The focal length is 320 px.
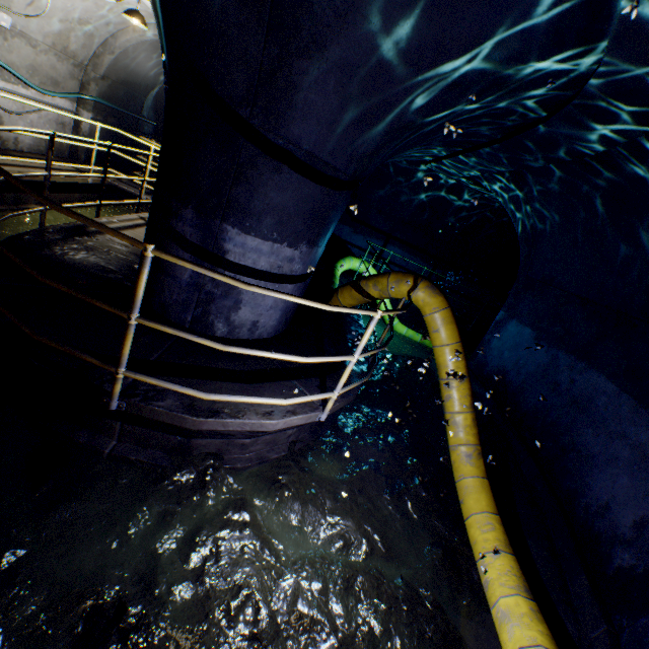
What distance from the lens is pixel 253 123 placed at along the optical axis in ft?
9.49

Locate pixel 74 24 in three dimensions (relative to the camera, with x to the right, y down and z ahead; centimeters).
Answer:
(-533, -639, 692)

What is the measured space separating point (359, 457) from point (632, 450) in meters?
3.15

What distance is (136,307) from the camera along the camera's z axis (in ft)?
7.13

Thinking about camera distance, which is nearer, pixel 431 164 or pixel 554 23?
pixel 554 23

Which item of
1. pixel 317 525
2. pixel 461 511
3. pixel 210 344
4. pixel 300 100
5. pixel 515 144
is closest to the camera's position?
pixel 210 344

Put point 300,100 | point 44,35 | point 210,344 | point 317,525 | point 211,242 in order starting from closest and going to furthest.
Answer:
point 210,344, point 300,100, point 317,525, point 211,242, point 44,35

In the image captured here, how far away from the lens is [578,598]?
3.25 metres

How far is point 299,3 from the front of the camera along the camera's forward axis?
229 cm

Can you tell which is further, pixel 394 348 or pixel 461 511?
pixel 394 348

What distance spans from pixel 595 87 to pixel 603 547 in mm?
4543

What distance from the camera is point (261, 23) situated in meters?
2.43

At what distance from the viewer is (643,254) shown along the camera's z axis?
4438 mm

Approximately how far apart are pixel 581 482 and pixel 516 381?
249 centimetres

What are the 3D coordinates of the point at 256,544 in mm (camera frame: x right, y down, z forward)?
(-557, 1787, 2641)

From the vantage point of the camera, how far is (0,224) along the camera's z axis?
5.91 m

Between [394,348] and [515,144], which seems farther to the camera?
[394,348]

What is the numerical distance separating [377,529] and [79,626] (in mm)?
2481

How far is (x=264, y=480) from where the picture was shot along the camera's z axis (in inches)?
130

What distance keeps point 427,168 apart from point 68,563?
34.8 feet

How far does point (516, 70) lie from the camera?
296cm

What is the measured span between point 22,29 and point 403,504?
34.7 ft

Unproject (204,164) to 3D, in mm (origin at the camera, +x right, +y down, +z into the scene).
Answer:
(-1154, -1534, 3117)
